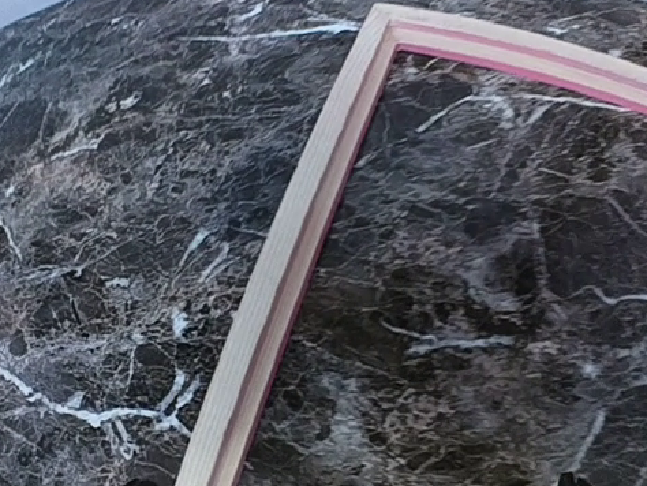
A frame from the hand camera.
distance camera the spot at pixel [165, 209]
Give it in centimeters. Number only. 25.2
Work out how far the spot at pixel [165, 209] is from the spot at pixel [15, 467]. Give it in centimeters. Number only. 17.5
How far apart, point to point, are the spot at pixel [493, 284] and the spot at pixel [429, 208], in centimeters? Number only. 4.9
Estimate the camera's range to the spot at pixel [15, 467]. Give it in centimeters. Number only. 20.7
Find the depth of the spot at pixel [380, 288]. Give it in centimeters. Number only. 21.4
Answer this for the image: the spot at pixel [493, 284] closer to the camera than the spot at pixel [130, 4]? yep
Find the depth of the spot at pixel [429, 208]. Give it in centimeters. Number only. 22.5
